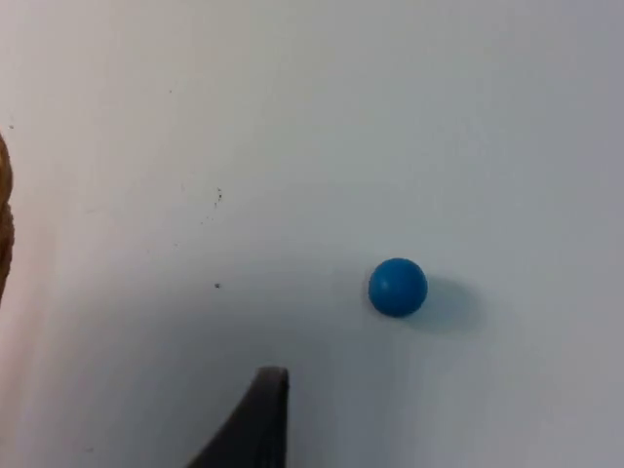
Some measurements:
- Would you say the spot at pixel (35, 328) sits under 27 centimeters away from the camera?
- no
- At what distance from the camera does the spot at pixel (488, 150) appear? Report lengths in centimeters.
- 51.5 centimeters.
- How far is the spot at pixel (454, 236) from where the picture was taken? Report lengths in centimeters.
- That's 48.2 centimeters.
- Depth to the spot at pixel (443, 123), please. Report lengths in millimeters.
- Its depth is about 526 millimeters.
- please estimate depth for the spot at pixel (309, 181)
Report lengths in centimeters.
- 50.2 centimeters.
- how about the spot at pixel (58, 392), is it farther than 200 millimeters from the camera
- yes
